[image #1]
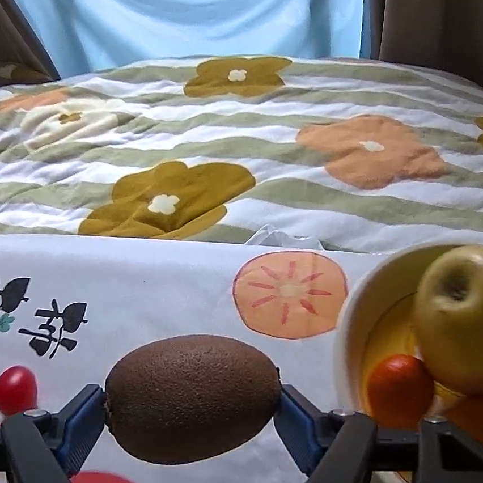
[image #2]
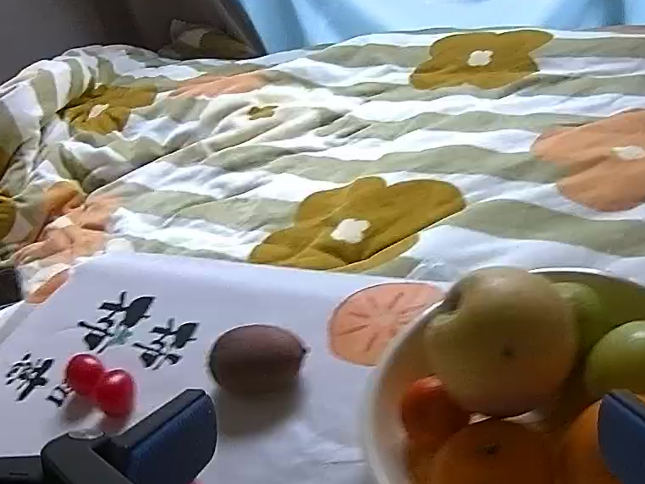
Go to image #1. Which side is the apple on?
right
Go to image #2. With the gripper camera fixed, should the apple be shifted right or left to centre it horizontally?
left
